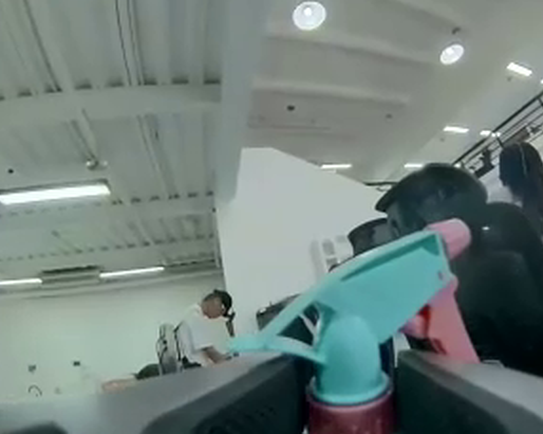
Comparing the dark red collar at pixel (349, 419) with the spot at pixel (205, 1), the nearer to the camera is the dark red collar at pixel (349, 419).
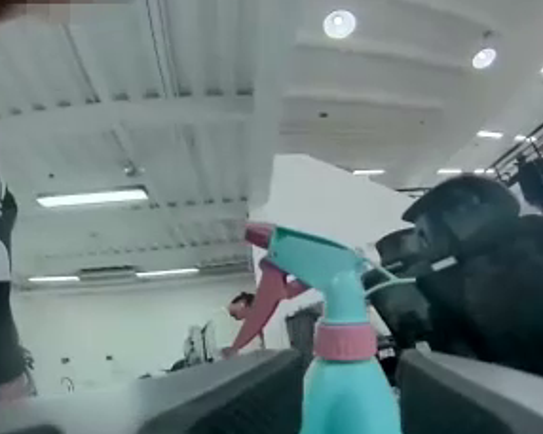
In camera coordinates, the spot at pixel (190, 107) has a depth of 2.17 m.
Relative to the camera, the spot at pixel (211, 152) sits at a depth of 2.90 m.
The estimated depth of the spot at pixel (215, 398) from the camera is 0.07 m.
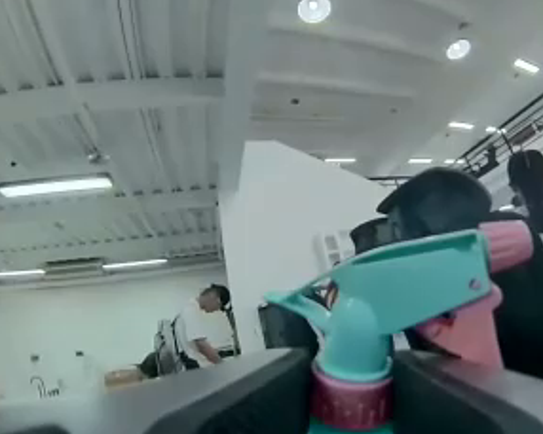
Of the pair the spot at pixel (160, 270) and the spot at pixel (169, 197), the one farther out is the spot at pixel (160, 270).
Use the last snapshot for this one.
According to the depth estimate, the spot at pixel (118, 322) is 5.46 m from the camera.
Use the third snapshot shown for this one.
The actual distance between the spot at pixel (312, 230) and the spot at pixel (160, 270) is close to 3.50 m.
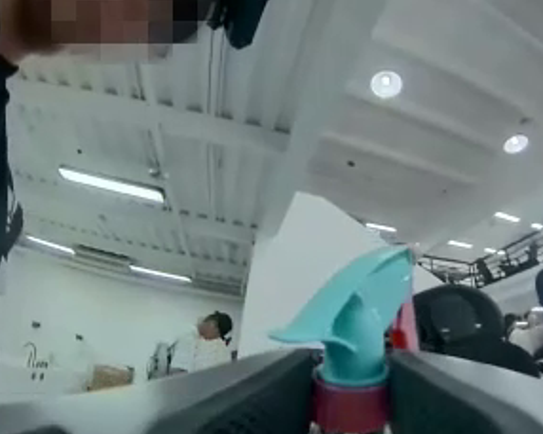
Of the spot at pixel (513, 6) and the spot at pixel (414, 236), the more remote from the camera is the spot at pixel (414, 236).
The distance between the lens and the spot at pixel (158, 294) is 6.05 m.
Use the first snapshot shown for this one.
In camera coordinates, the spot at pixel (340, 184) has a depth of 4.93 m.
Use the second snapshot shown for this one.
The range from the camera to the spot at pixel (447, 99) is 5.88 m.
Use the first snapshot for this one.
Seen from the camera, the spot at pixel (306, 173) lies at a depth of 4.77 m.
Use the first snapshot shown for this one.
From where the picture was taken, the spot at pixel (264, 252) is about 3.64 m away.
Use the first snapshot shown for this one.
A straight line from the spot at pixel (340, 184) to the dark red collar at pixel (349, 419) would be 5.04 m long.
